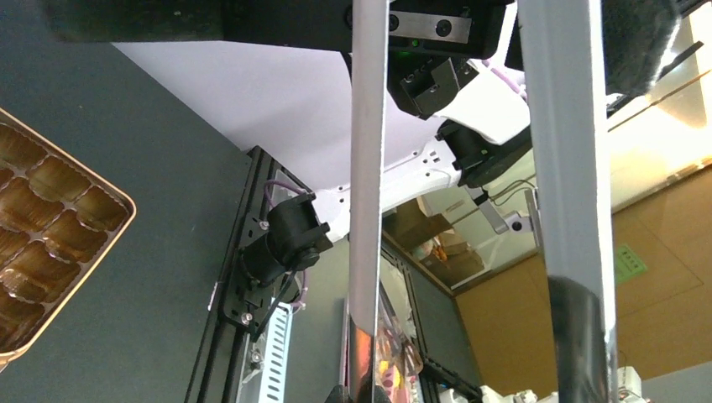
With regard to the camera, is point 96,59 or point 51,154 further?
point 96,59

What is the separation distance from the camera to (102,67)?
0.525 m

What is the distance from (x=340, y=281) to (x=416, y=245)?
2.717 metres

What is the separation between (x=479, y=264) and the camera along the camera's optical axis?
3.690m

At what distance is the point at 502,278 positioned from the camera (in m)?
3.563

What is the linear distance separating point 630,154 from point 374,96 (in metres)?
3.832

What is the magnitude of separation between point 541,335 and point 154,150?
327.6 cm

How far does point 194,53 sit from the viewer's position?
25.22 inches

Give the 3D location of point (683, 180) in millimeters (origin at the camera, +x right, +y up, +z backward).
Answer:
(2874, 216, -3198)

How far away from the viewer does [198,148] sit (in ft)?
1.981

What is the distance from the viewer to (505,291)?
345.9 centimetres

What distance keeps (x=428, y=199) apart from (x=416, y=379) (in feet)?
8.333

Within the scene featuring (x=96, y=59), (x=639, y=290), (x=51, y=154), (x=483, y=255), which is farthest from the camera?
(x=483, y=255)

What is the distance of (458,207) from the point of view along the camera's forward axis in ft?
10.667

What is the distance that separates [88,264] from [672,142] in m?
3.973

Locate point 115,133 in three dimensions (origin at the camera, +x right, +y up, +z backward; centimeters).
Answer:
(-32.4, 9.4, -48.1)

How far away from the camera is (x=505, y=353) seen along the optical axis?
10.125ft

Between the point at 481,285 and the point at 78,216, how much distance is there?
3.752 m

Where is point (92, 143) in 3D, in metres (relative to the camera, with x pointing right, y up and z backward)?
(-0.327, 0.075, -0.444)

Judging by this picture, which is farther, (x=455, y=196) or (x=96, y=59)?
(x=455, y=196)

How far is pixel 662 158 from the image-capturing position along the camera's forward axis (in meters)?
3.099

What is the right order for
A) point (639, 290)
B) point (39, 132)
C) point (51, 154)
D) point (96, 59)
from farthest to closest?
point (639, 290) > point (96, 59) > point (39, 132) > point (51, 154)

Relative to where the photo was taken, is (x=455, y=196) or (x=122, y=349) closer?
(x=122, y=349)
